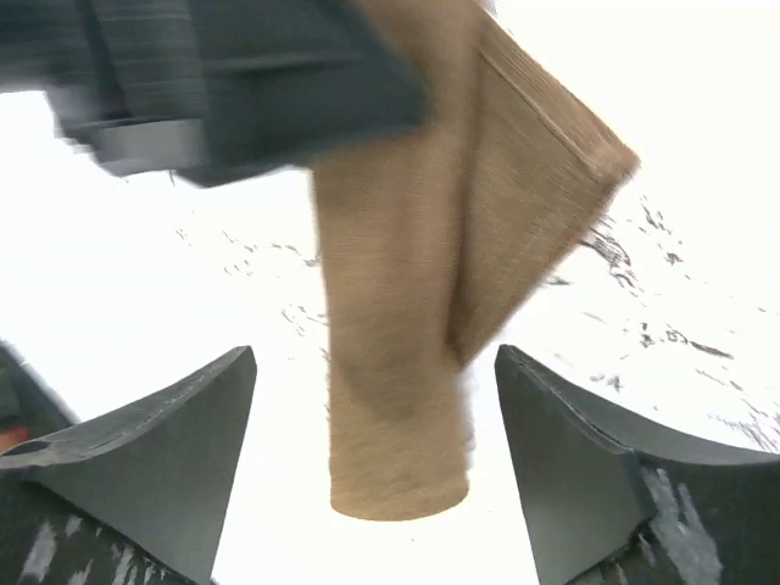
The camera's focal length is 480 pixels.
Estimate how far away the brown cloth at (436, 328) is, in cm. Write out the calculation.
Physical size: about 18.4 cm
Edges: (390, 519), (507, 34)
Size in pixels = sqrt((507 - 390)^2 + (519 - 34)^2) = 499 px
Distance from the camera = focal length * physical size / size in pixels = 480 * 18.4 / 499 = 17.7 cm
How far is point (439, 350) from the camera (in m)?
0.19
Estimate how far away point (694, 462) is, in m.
0.06
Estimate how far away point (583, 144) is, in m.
0.15
